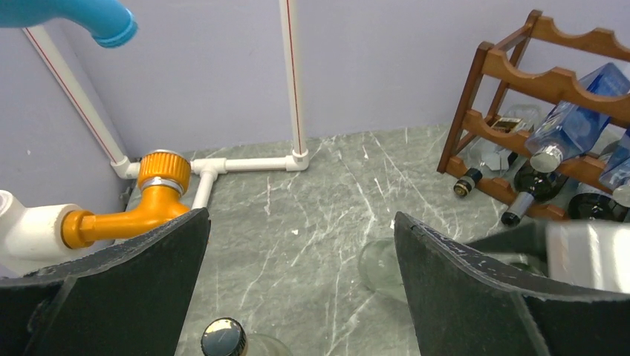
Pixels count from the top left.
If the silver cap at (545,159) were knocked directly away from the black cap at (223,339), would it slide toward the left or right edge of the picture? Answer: right
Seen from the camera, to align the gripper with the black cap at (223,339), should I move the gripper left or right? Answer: left
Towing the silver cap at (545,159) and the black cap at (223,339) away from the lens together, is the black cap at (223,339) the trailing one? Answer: yes
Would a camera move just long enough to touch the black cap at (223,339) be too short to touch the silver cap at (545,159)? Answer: yes
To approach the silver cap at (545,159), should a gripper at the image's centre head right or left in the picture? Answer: right
